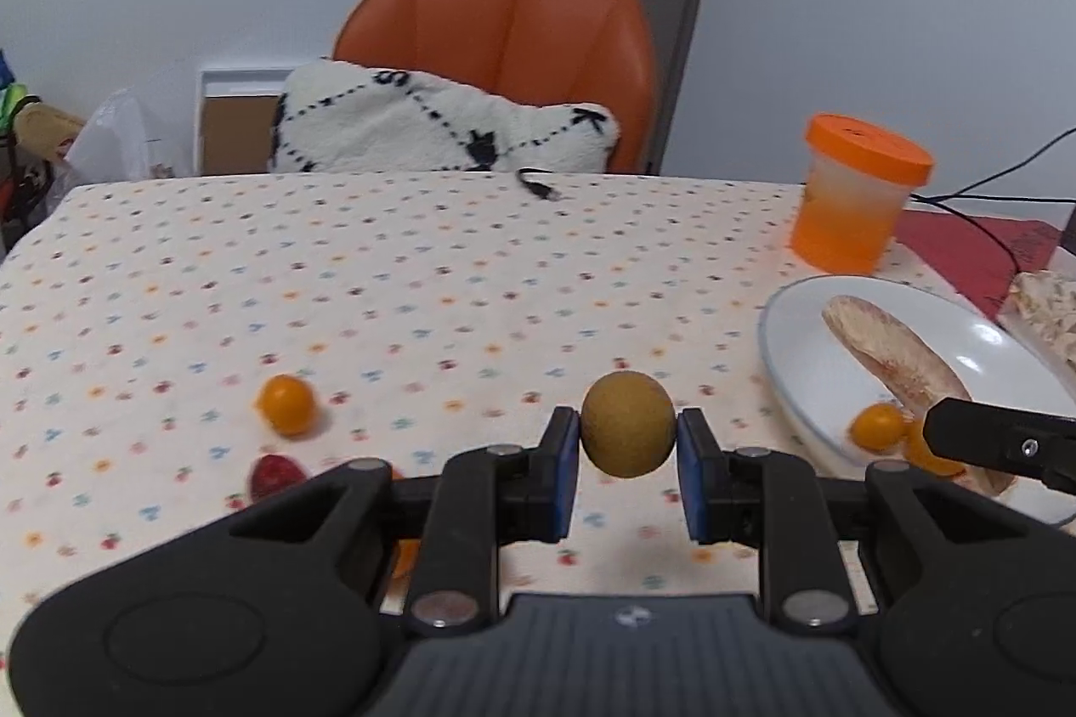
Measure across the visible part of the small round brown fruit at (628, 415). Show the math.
True span ≈ 2.6 cm
Endpoints: (628, 371), (628, 477)
Span in pixels = 477 - 371 = 106 px
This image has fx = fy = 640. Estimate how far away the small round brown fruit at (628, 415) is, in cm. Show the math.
Depth = focal length · true span / span in pixels = 640 · 2.6 / 106 = 15.7 cm
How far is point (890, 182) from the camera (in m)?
0.43
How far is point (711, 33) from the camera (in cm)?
171.5
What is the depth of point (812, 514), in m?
0.08
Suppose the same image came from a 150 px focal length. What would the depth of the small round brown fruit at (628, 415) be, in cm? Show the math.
Depth = focal length · true span / span in pixels = 150 · 2.6 / 106 = 3.7 cm
